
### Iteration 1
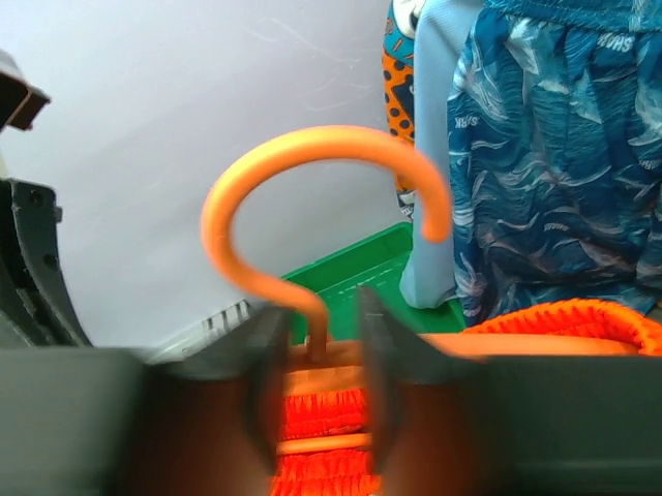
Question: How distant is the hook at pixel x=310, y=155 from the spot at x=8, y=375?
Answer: 6.7 centimetres

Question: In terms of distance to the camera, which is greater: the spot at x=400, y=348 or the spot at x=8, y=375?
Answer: the spot at x=400, y=348

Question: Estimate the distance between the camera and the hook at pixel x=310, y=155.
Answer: 8.9 centimetres


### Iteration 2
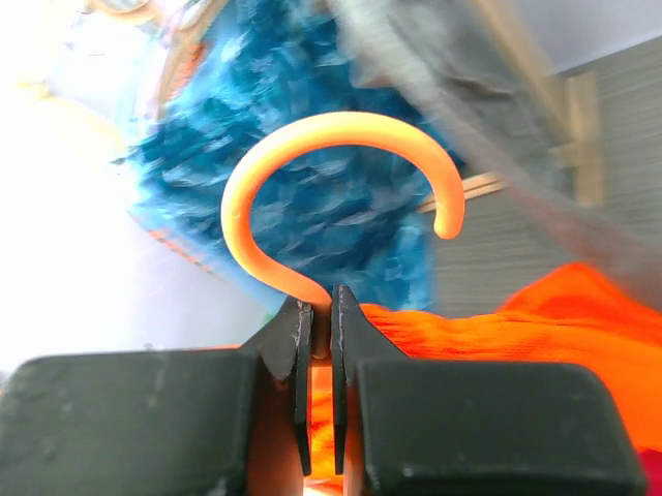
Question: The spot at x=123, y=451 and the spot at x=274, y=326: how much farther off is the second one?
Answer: 7.2 centimetres


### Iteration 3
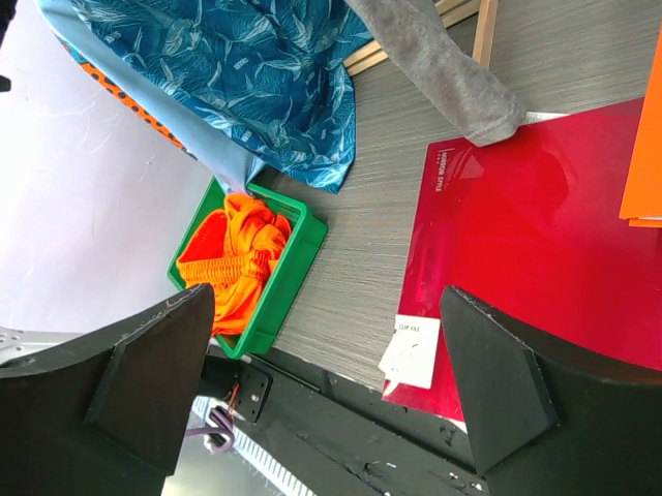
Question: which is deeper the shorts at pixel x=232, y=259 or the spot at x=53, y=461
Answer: the shorts at pixel x=232, y=259

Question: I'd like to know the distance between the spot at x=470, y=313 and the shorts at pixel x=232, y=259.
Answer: 55.5 centimetres

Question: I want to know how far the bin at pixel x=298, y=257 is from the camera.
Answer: 59.6 centimetres

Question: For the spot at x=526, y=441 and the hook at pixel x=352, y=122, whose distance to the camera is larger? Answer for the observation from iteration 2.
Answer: the hook at pixel x=352, y=122

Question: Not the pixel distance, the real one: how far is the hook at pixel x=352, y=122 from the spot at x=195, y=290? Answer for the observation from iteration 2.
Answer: 77.7 centimetres

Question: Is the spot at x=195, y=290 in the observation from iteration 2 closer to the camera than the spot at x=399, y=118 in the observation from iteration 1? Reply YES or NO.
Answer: NO

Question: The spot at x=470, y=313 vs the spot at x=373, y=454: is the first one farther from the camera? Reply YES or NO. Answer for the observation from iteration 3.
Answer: NO

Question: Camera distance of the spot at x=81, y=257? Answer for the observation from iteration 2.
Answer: 67.7 centimetres

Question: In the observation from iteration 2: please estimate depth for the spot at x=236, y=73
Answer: 47.9 centimetres

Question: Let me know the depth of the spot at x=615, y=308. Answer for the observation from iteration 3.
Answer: 32.5 centimetres

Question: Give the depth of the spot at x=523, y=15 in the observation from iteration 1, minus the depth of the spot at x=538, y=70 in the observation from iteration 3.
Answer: -19.9 centimetres

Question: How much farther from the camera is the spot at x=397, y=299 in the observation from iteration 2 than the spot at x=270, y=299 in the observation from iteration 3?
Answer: 9.0 centimetres

